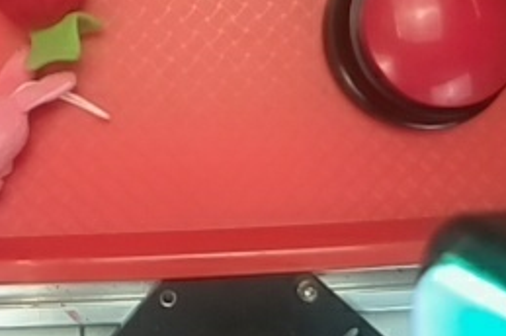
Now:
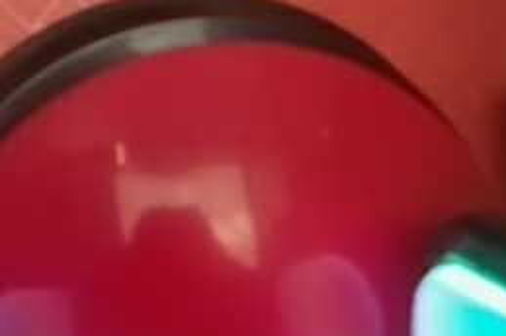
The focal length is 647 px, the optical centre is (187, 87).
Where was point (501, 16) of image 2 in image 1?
out of view
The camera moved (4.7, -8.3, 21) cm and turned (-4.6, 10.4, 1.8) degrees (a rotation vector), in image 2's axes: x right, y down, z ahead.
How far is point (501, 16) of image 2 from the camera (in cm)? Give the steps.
Same point in image 1: out of view, so can't triangulate
Depth by eye: about 11.0 cm
